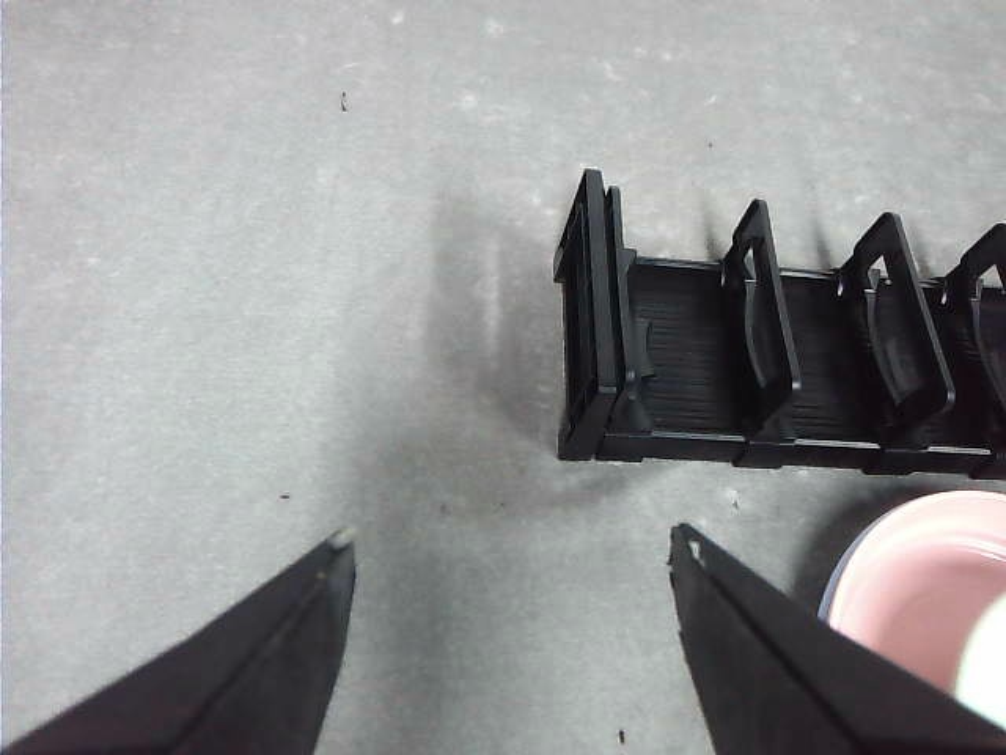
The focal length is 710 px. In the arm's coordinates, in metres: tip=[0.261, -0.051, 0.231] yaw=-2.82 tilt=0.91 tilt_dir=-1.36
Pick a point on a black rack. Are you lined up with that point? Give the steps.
Black rack: pixel (755, 370)
Going straight down, the gripper lands at: (453, 707)
Offset right in the picture ≈ 0.140 m
Offset up in the picture ≈ 0.146 m
Picture right, in the arm's axes = (cos(yaw), sin(yaw)) = (cos(-2.82), sin(-2.82)) = (-0.949, -0.316)
Picture up, in the arm's axes = (-sin(yaw), cos(yaw)) = (0.316, -0.949)
Move = offset right × picture right + offset up × picture up = 0.140 × (-0.949, -0.316) + 0.146 × (0.316, -0.949) = (-0.087, -0.183) m
Goal = tip + move = (0.261, -0.051) + (-0.087, -0.183) = (0.174, -0.234) m
Distance to move = √((-0.087)² + (-0.183)²) = 0.203 m
Lined up (within 0.02 m)? 0.203 ≥ 0.02, so no
